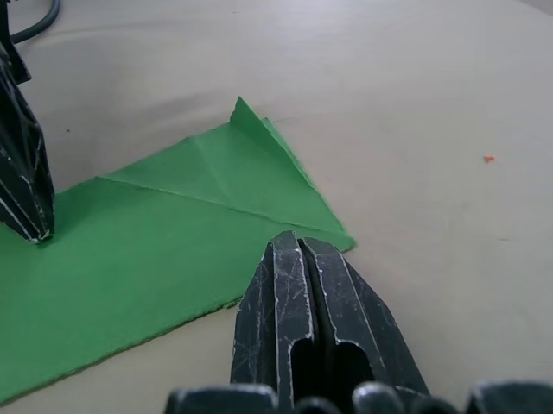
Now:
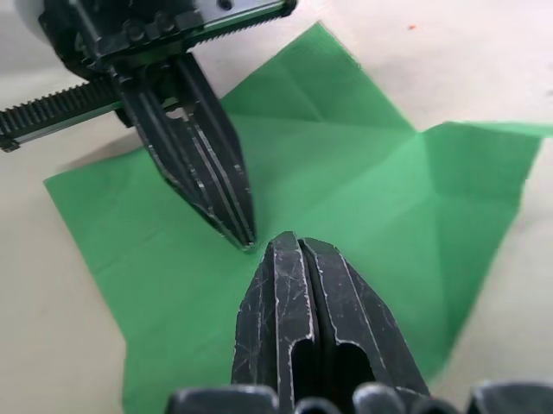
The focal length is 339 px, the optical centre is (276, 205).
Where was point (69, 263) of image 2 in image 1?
out of view
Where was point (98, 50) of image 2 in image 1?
moved
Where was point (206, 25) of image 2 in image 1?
moved
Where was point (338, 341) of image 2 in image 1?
on the gripper
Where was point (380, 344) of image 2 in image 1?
on the gripper
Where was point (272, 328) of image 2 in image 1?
on the gripper
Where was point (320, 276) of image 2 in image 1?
on the gripper
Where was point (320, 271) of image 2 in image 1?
on the gripper
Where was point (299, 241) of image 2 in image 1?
on the gripper
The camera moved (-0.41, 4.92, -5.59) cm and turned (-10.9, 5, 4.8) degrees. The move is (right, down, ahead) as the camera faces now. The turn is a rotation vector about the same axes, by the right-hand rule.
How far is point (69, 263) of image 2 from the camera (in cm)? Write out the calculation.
Match in image 1: out of view, so can't triangulate
Depth ~ 13.2 cm
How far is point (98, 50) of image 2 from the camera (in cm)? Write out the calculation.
Match in image 1: it moved, so can't triangulate
Depth ~ 10.2 cm
